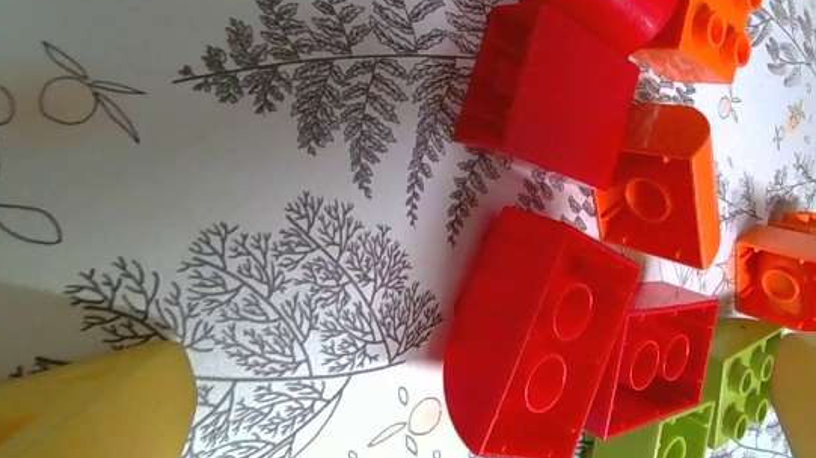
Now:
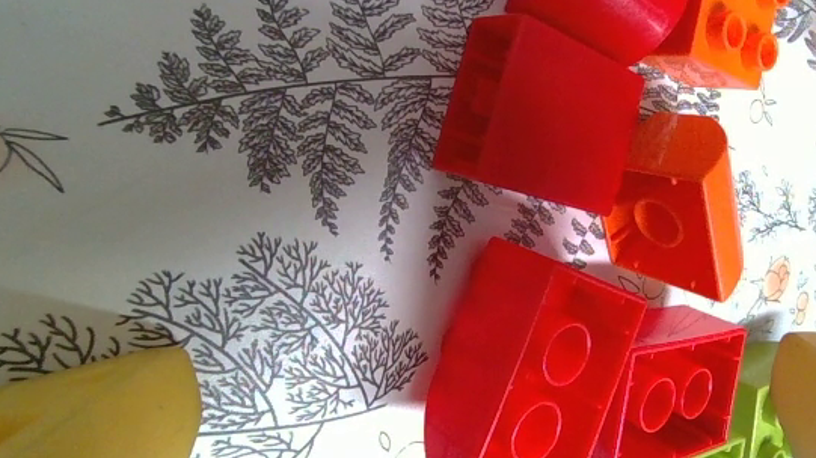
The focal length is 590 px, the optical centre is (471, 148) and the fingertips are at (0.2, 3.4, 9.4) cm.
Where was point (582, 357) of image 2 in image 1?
[585, 316]
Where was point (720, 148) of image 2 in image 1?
[705, 132]
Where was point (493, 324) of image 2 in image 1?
[509, 284]
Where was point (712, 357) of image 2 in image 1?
[689, 325]
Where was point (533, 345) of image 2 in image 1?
[547, 301]
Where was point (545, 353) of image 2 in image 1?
[555, 310]
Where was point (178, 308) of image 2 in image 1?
[232, 258]
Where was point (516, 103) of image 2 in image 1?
[534, 82]
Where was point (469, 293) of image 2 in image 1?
[483, 259]
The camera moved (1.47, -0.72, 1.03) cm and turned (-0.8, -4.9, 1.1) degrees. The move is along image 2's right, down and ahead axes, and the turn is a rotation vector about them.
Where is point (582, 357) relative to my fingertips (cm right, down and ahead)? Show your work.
In image 1: (585, 316)
Lens distortion: small
Without the rotation = (585, 316) rotated by (0.8, 4.9, -1.1) degrees = (641, 308)
Disparity in x = 641 - 582 = 59 px
Pixels from centre = 641 - 471 = 170 px
Depth = (focal length * move right - pixels from centre * move ahead) / disparity = (590 * 1.47 - 170 * 1.03) / 59 = (867.3 - 175.1) / 59 = 692.2 / 59 = 11.7 cm
Right of the camera = (x - centre x) * depth / focal length = (582 - 471) * 11.7 / 590 = 2.2 cm
Down from the camera = (y - centre y) * depth / focal length = (357 - 148) * 11.7 / 590 = 4.1 cm
Offset = (right, down, depth) - fingertips = (2.2, 4.1, 11.7) - (0.2, 3.4, 9.4) = (2.0, 0.7, 2.3) cm
Between the fingers? no
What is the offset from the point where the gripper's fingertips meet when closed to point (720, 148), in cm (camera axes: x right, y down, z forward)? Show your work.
In image 1: (705, 132)
Lens distortion: small
Without the rotation = (705, 132) rotated by (0.8, 4.9, -1.1) degrees = (765, 118)
Disparity in x = 765 - 720 = 45 px
Pixels from centre = 765 - 471 = 294 px
Depth = (focal length * move right - pixels from centre * move ahead) / disparity = (590 * 1.47 - 294 * 1.03) / 45 = (867.3 - 302.82) / 45 = 564.48 / 45 = 12.5 cm
Right of the camera = (x - centre x) * depth / focal length = (720 - 471) * 12.5 / 590 = 5.3 cm
Down from the camera = (y - centre y) * depth / focal length = (148 - 148) * 12.5 / 590 = 0.0 cm
Offset = (right, down, depth) - fingertips = (5.3, 0.0, 12.5) - (0.2, 3.4, 9.4) = (5.1, -3.4, 3.1) cm
Between the fingers? no
